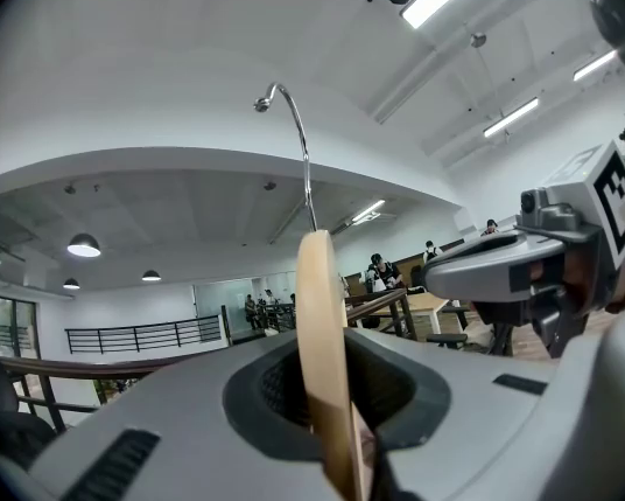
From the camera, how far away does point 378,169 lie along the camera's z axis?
181.3 cm

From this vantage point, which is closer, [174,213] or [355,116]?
[355,116]

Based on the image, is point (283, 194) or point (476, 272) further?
point (283, 194)

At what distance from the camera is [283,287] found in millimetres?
6333

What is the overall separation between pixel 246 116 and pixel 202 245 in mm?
5338

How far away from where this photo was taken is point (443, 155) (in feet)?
10.365

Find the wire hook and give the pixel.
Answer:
(307, 169)

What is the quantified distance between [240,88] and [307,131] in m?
0.801

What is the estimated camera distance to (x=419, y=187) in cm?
224.0

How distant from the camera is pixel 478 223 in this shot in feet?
10.247

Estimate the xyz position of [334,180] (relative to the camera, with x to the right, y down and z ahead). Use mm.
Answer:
(207, -685, 1626)

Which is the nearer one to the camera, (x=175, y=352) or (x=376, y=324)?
(x=376, y=324)

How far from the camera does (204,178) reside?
2.771 metres

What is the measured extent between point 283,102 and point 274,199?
2651mm

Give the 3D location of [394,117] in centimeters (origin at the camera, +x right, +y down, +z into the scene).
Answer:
(136.5, -225.0, 232.6)

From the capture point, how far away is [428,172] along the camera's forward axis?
274.1cm

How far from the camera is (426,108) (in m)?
2.098

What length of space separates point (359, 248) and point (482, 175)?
4588mm
